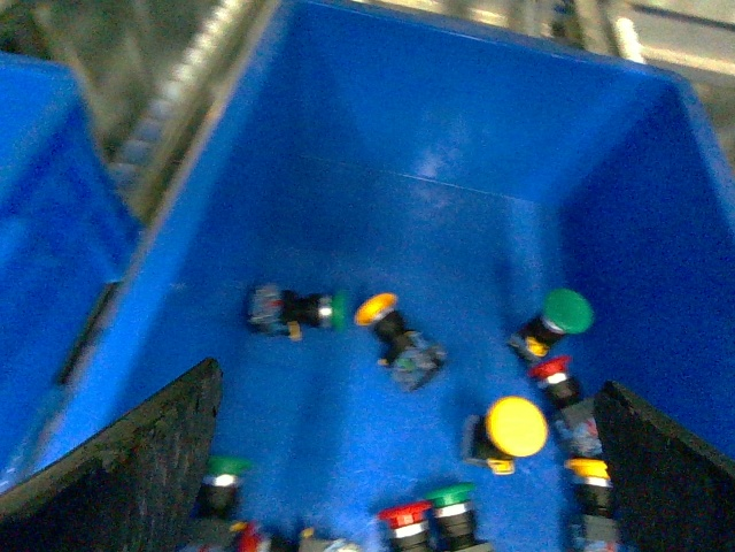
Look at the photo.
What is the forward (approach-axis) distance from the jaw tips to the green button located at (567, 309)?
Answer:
22.3 centimeters
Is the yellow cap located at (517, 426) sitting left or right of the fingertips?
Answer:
Right
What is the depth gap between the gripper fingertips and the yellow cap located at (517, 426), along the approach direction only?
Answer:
13.8 centimeters
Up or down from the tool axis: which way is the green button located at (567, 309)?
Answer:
Down
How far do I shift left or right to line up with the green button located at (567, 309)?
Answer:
15.0 centimeters right
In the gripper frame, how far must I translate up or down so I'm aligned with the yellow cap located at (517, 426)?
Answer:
16.5 centimeters down
